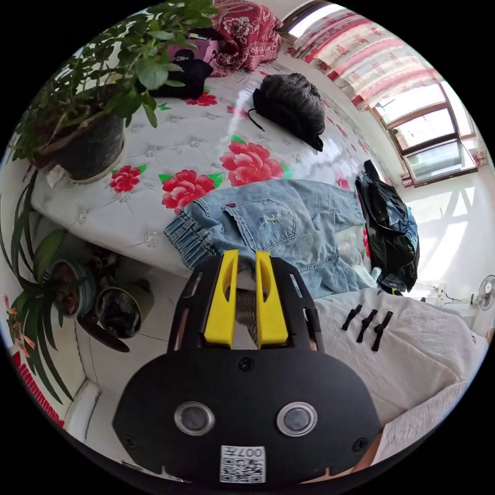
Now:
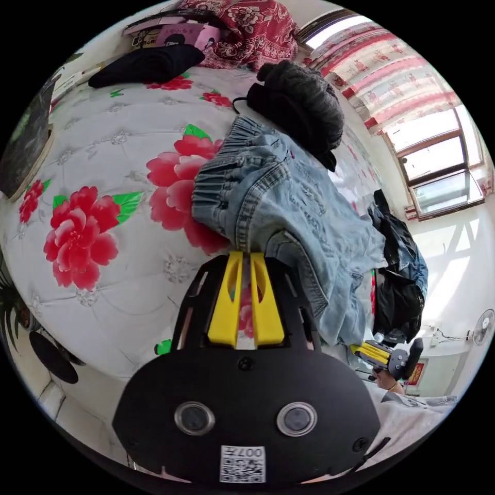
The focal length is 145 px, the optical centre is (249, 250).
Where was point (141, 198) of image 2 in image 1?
[222, 176]
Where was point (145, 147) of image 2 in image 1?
[212, 149]
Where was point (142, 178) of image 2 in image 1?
[218, 166]
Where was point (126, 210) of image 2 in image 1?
[216, 181]
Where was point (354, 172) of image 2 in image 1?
[343, 148]
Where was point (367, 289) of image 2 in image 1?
[359, 235]
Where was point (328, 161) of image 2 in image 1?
[317, 144]
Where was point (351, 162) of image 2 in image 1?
[339, 140]
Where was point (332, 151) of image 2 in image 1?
[319, 136]
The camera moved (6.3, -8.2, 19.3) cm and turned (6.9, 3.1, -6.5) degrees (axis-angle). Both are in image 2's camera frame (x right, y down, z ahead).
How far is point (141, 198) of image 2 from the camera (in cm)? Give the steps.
Match in image 1: (222, 176)
Lens distortion: too large to triangulate
Depth by eye: about 13.5 cm
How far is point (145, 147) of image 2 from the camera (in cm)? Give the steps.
Match in image 1: (212, 149)
Lens distortion: too large to triangulate
Depth by eye: about 13.9 cm
